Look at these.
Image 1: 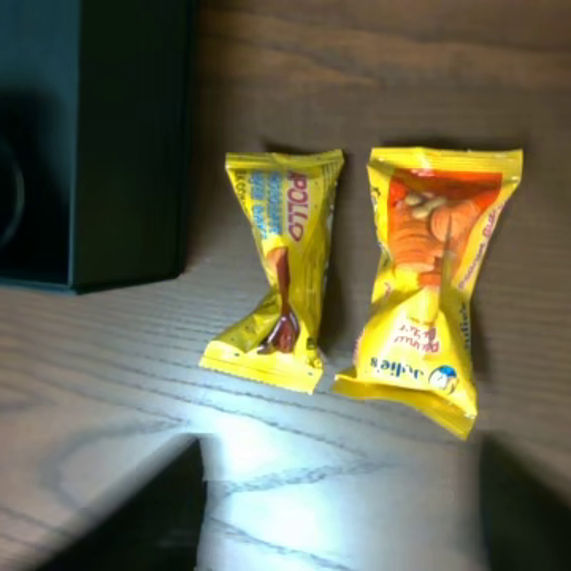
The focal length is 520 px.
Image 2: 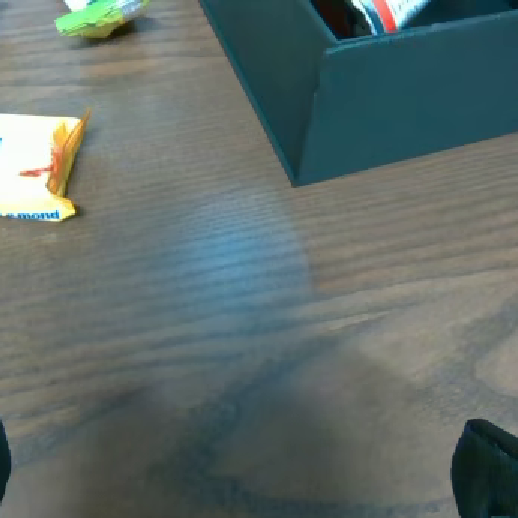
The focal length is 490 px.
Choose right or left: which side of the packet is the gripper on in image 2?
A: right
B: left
A

